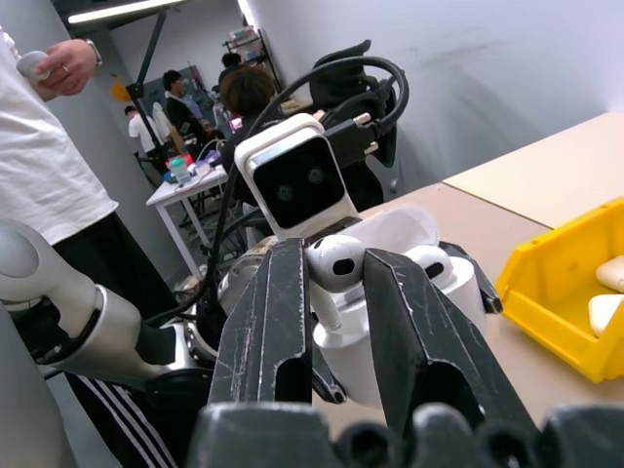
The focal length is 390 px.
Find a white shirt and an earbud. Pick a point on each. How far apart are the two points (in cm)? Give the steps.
White shirt: at (51, 190), depth ~ 84.0 cm
Earbud: at (336, 255), depth ~ 9.5 cm
Offset in the image plane ~ 57.8 cm
Depth offset = 84.0 - 9.5 = 74.5 cm
Straight-line distance = sqrt(offset in the image plane**2 + depth offset**2) = sqrt(57.8**2 + 74.5**2) = 94.3 cm
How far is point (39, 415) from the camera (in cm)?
25.6
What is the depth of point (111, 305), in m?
0.302
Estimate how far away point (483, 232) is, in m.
0.538
